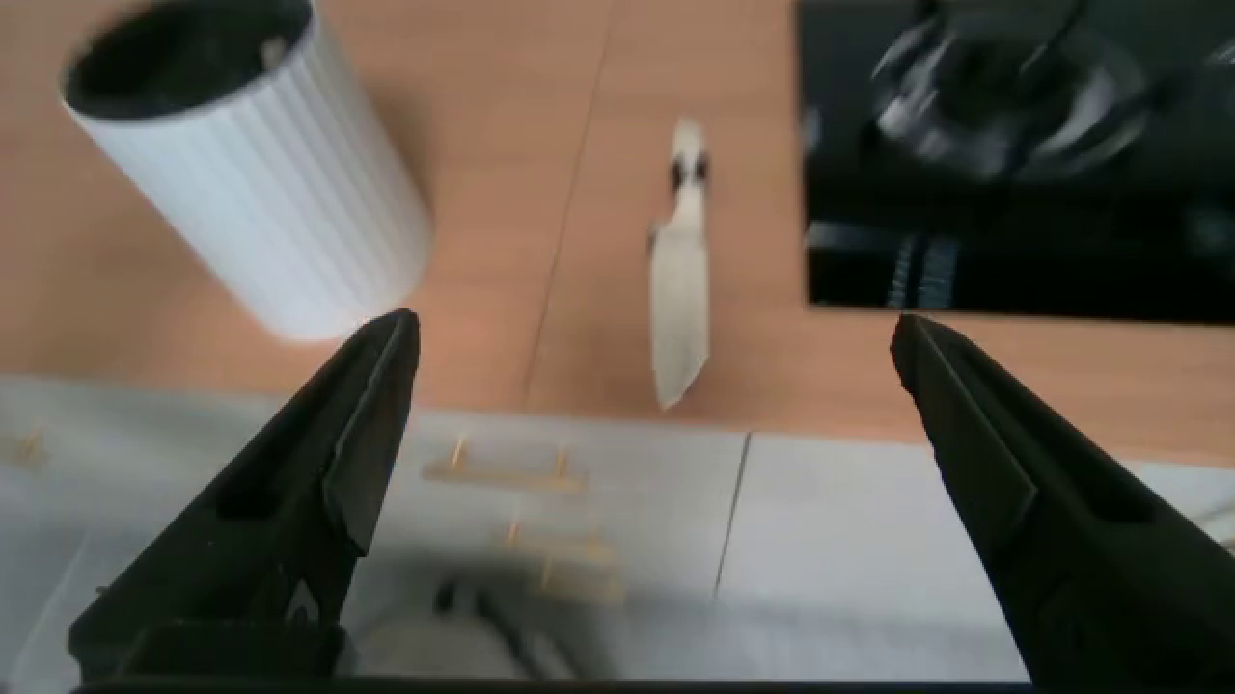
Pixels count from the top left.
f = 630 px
The physical width of the knife comes out to 2 in.
The estimated depth of the knife from the camera is 18 in.
